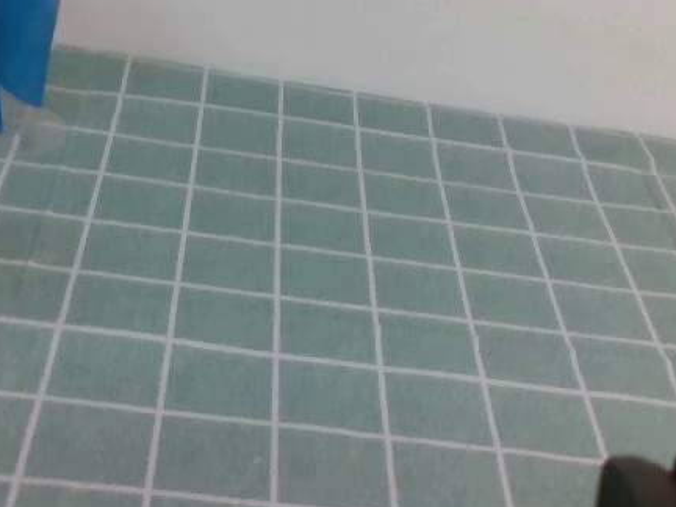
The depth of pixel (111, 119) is 51.7 centimetres.
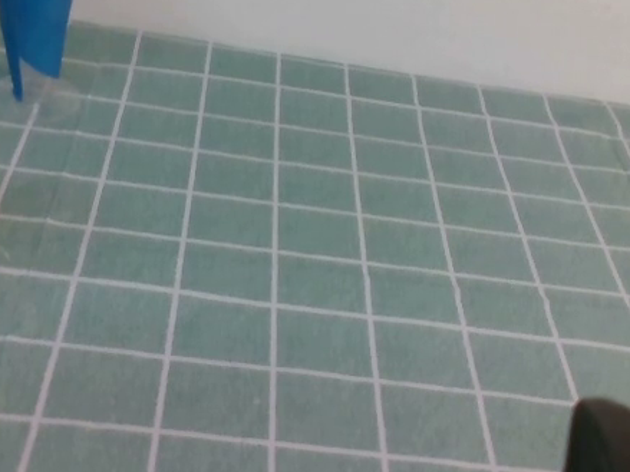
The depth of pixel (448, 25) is 58.6 centimetres.
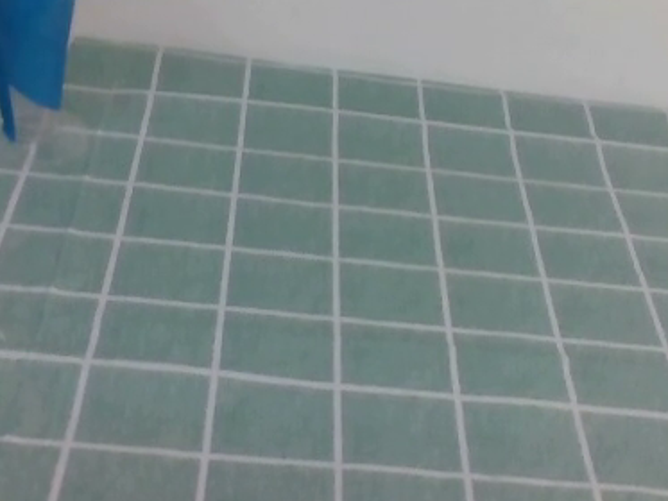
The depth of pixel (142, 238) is 46.0 centimetres.
